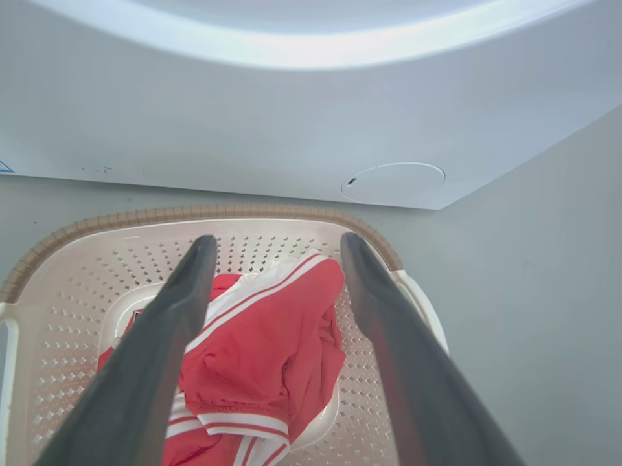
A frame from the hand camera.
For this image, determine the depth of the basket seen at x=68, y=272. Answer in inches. 9.2 in
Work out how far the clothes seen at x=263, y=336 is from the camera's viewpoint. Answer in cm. 26.4 cm
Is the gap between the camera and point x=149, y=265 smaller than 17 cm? No
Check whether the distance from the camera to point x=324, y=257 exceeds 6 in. Yes
